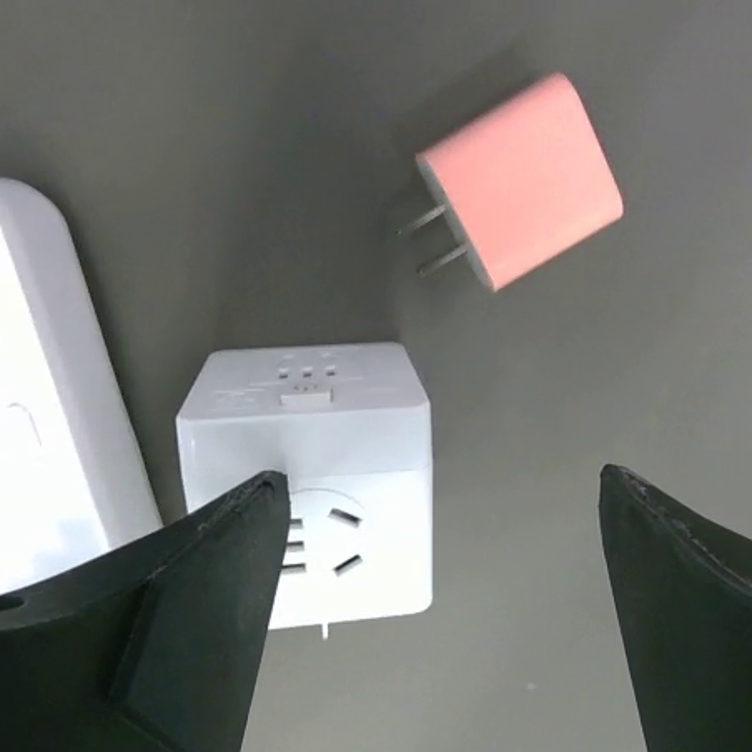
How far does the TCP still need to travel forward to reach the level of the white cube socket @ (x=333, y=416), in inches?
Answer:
Roughly 0.4 in.
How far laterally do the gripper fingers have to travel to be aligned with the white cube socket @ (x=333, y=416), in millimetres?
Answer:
Just about 25 mm left.
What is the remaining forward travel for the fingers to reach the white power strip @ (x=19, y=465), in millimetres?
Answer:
7 mm along the approach axis.
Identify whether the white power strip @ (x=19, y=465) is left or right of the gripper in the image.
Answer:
Should be left.
